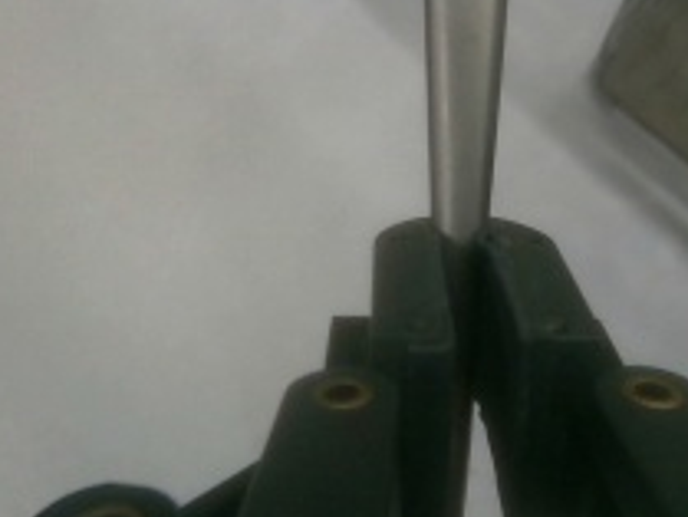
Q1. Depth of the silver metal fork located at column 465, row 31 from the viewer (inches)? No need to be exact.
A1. approx. 3in

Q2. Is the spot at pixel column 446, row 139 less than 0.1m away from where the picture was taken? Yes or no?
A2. yes

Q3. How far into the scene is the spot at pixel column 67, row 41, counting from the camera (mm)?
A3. approx. 227mm

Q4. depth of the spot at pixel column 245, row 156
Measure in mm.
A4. approx. 213mm

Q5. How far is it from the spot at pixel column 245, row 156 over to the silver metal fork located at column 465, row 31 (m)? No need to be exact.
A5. approx. 0.14m

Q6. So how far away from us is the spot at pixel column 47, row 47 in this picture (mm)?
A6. approx. 227mm

